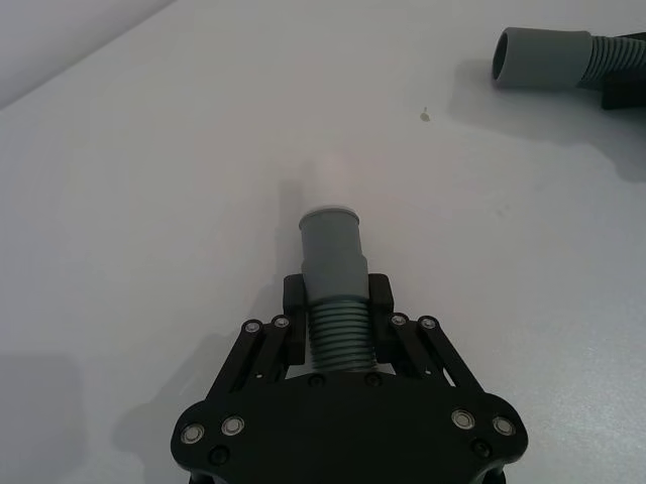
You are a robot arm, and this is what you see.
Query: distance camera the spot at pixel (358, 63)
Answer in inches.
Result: Around 9.1 inches.
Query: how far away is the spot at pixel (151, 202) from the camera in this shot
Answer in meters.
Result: 0.196 meters, roughly.
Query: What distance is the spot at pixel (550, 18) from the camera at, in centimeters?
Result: It's 26.7 centimeters away.
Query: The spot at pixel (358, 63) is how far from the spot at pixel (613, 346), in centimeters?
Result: Somewhere around 19.2 centimeters.
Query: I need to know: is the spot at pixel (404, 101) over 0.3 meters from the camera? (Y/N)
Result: N
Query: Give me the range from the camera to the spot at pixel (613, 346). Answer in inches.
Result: I'd estimate 6.6 inches.
